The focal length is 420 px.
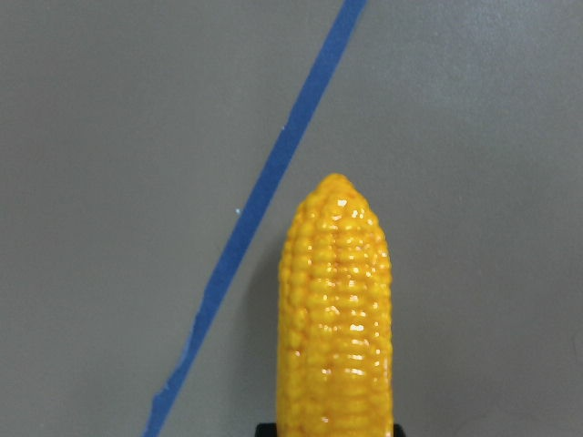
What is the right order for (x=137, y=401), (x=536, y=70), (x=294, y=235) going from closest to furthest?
(x=294, y=235) < (x=536, y=70) < (x=137, y=401)

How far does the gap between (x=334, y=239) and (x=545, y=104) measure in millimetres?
128

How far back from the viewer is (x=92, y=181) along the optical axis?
205mm

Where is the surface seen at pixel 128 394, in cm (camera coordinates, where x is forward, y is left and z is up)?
(20.8, 8.1, -8.8)

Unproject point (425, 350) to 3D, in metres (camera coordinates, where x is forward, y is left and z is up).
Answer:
(0.196, -0.063, -0.062)

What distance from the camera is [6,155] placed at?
208 mm

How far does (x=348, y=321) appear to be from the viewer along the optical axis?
12.6 centimetres

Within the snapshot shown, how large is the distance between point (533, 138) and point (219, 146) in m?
0.143

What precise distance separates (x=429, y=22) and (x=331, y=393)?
0.537 ft

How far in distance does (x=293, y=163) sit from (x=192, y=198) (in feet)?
0.169

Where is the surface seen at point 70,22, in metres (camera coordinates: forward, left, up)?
(0.203, 0.107, 0.094)

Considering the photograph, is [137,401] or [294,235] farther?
[137,401]

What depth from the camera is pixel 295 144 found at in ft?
0.646

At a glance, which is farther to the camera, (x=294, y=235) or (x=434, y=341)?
(x=434, y=341)

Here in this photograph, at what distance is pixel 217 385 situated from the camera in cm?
20.5

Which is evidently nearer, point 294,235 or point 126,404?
point 294,235

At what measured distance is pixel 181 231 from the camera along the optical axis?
0.665ft

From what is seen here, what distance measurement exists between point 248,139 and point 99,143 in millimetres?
73

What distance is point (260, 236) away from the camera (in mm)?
200

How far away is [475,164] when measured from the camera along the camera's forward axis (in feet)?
0.628

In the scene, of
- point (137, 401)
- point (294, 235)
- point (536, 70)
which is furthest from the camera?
point (137, 401)

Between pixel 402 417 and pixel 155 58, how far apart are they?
207mm

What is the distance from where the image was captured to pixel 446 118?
19.1 centimetres
